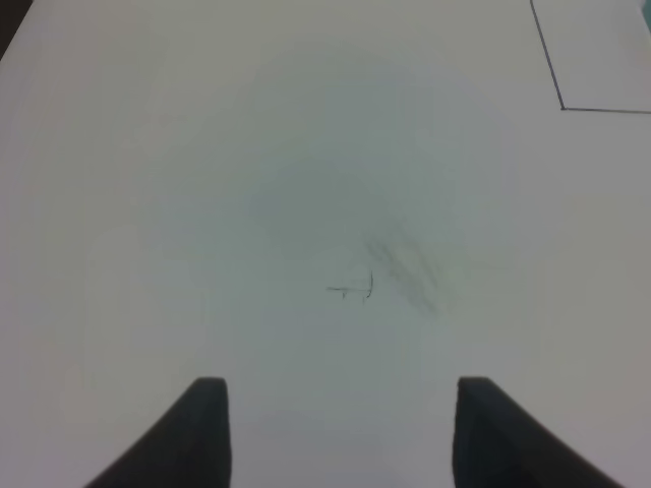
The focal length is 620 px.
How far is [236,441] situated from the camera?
0.35 meters

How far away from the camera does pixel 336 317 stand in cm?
39.8

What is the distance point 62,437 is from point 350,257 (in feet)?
0.68

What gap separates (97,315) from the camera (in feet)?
1.31

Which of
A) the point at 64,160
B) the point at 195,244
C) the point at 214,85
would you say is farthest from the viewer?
the point at 214,85

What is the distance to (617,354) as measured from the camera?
386mm

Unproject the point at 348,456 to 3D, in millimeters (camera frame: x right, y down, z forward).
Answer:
(13, 122, 350)

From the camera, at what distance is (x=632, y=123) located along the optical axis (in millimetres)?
497

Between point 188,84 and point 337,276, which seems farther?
point 188,84

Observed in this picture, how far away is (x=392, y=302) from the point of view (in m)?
0.41

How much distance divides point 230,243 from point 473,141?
20.6 cm

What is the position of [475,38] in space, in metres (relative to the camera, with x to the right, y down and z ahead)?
(0.135, -0.181, 0.556)

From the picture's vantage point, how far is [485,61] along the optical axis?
0.54 metres

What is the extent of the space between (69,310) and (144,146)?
0.471 ft

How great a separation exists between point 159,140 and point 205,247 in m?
0.11

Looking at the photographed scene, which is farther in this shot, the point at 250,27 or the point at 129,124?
the point at 250,27

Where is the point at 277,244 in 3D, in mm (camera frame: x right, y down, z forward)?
(-33, 3, 430)

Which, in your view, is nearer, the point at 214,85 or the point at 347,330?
the point at 347,330

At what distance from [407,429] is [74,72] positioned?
0.40m

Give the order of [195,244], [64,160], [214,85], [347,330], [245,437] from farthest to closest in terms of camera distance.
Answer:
[214,85] → [64,160] → [195,244] → [347,330] → [245,437]

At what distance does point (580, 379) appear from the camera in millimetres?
377

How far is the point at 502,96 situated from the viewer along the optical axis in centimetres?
51.4

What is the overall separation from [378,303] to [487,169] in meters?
0.14
